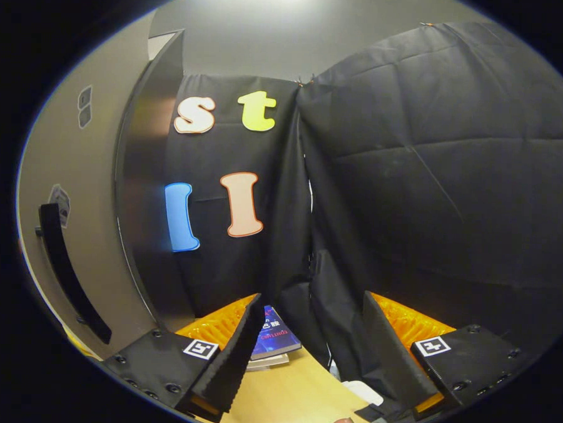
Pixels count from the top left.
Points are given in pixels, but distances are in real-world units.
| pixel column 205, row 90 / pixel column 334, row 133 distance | 68 centimetres. |
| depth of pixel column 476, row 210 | 28 centimetres. |
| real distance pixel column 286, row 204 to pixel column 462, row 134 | 81 centimetres. |
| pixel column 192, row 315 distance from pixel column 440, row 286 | 82 centimetres. |
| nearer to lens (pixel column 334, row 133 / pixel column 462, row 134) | Pixel column 462, row 134. |
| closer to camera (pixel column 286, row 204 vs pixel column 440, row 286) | Pixel column 440, row 286. |
